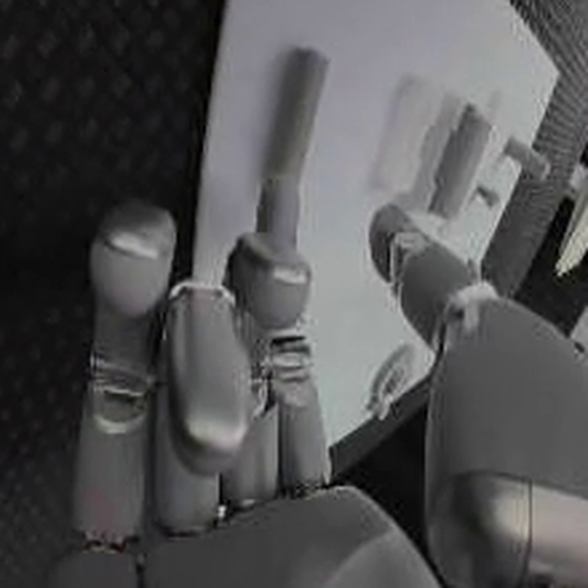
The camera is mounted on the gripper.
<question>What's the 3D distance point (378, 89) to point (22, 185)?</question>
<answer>0.160 m</answer>
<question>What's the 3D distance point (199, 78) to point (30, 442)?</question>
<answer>0.161 m</answer>
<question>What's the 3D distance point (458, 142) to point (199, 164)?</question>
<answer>0.151 m</answer>
